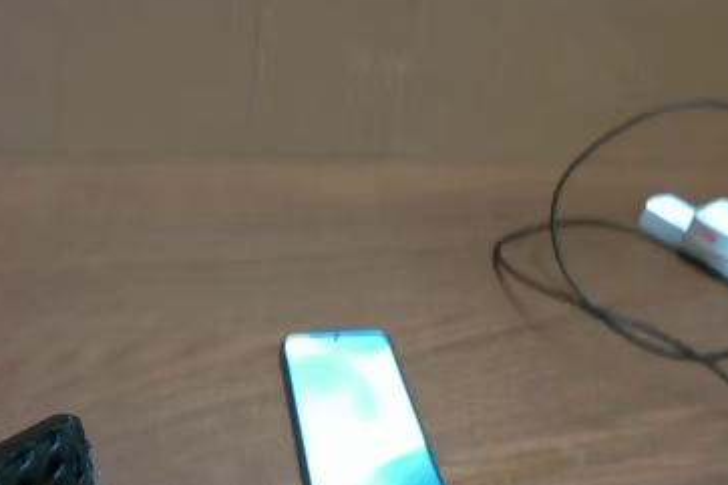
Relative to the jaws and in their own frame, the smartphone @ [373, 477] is 1.9 centimetres left, 21.6 centimetres down and 19.1 centimetres forward.
